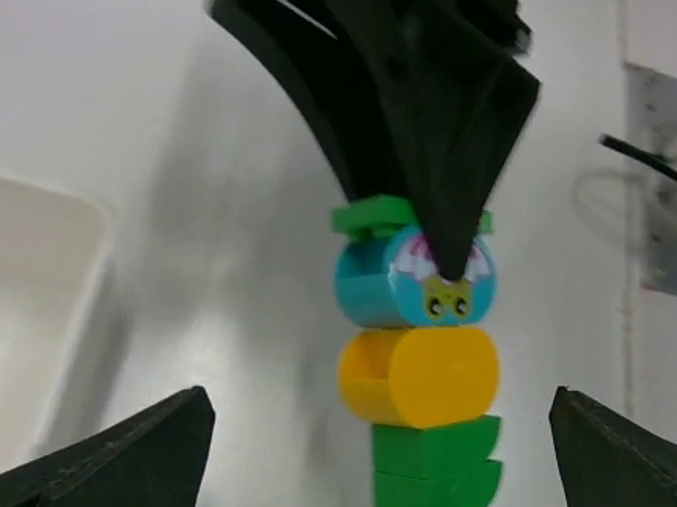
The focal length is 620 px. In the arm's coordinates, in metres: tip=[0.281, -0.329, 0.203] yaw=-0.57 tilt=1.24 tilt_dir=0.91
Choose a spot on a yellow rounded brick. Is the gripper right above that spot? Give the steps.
Yellow rounded brick: pixel (423, 377)
Where the gripper would land: (296, 488)
Offset right in the picture ≈ 0.033 m
Offset up in the picture ≈ 0.030 m
Picture right, in the arm's axes = (cos(yaw), sin(yaw)) = (cos(-0.57), sin(-0.57)) = (0.842, -0.540)
Picture up, in the arm's axes = (-sin(yaw), cos(yaw)) = (0.540, 0.842)
Move = offset right × picture right + offset up × picture up = 0.033 × (0.842, -0.540) + 0.030 × (0.540, 0.842) = (0.044, 0.007) m
Goal = tip + move = (0.281, -0.329) + (0.044, 0.007) = (0.325, -0.322) m
Distance to move = √(0.044² + 0.007²) = 0.045 m
Lined up (within 0.02 m)? 0.045 ≥ 0.02, so no
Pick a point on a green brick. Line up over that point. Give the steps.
Green brick: pixel (443, 451)
Where the gripper would land: (296, 488)
Offset right in the picture ≈ 0.045 m
Offset up in the picture ≈ 0.004 m
Picture right, in the arm's axes = (cos(yaw), sin(yaw)) = (cos(-0.57), sin(-0.57)) = (0.842, -0.540)
Picture up, in the arm's axes = (-sin(yaw), cos(yaw)) = (0.540, 0.842)
Move = offset right × picture right + offset up × picture up = 0.045 × (0.842, -0.540) + 0.004 × (0.540, 0.842) = (0.040, -0.021) m
Goal = tip + move = (0.281, -0.329) + (0.040, -0.021) = (0.321, -0.350) m
Distance to move = √(0.040² + (-0.021)²) = 0.045 m
Lined up to begin with (within 0.02 m)? 0.045 ≥ 0.02, so no
